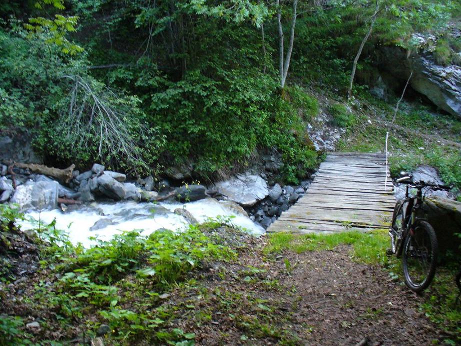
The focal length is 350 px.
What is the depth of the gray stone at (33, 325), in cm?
257.0
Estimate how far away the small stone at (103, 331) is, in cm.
260.2
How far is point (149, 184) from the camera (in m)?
8.531
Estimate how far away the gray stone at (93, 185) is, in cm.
775.4
